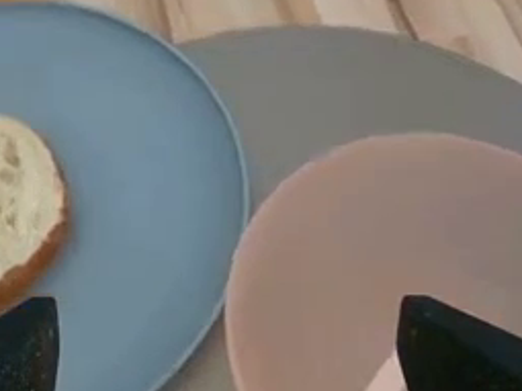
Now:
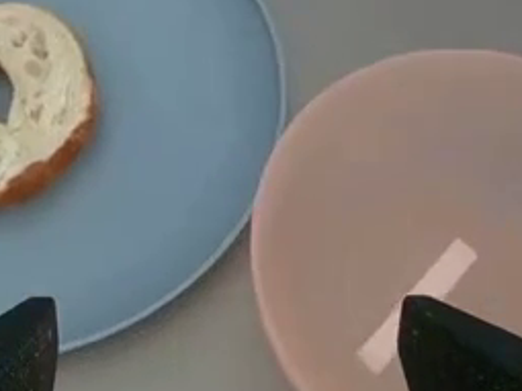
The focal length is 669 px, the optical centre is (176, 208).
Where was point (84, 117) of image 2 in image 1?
[58, 220]
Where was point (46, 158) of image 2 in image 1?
[23, 262]
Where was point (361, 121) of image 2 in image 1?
[319, 208]
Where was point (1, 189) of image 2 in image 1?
out of view
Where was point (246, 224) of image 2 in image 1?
[221, 310]
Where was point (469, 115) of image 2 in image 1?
[419, 193]
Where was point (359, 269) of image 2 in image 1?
[332, 346]
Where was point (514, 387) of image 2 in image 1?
on the gripper
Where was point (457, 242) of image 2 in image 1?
hidden
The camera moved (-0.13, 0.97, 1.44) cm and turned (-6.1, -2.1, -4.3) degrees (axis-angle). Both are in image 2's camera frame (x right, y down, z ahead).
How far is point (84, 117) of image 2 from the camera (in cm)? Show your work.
In image 1: (58, 220)
Lens distortion: small
With the camera's turn undone = (58, 220) rotated by (6.1, 2.1, 4.3) degrees = (85, 141)
Parallax in y = 141 − 117 = 24 px
Pixels from centre = 141 − 208 = -67 px
Depth = (focal length × move down − pixels from centre × move ahead) ÷ parallax = (669 × 0.97 − (-67) × 1.44) ÷ 24 = (648.93 − (-96.48)) ÷ 24 = 745.41 ÷ 24 = 31.1 cm
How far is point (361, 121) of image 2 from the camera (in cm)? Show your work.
In image 1: (319, 208)
Lens distortion: small
With the camera's turn undone = (319, 208) rotated by (6.1, 2.1, 4.3) degrees = (348, 148)
Parallax in y = 148 − 121 = 27 px
Pixels from centre = 148 − 208 = -60 px
Depth = (focal length × move down − pixels from centre × move ahead) ÷ parallax = (669 × 0.97 − (-60) × 1.44) ÷ 27 = (648.93 − (-86.4)) ÷ 27 = 735.33 ÷ 27 = 27.2 cm
